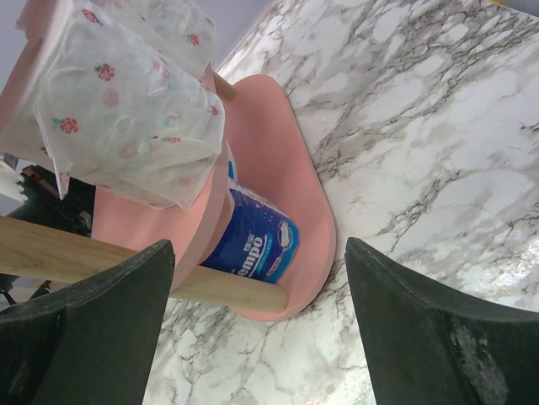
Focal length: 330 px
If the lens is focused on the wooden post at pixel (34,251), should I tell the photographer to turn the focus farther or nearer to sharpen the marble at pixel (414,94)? farther
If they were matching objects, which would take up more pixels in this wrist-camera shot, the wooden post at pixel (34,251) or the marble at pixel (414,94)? the wooden post
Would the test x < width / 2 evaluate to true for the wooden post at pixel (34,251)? yes
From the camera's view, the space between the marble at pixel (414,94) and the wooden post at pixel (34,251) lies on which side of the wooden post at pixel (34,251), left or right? right
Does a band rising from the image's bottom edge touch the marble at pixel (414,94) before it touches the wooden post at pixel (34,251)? no
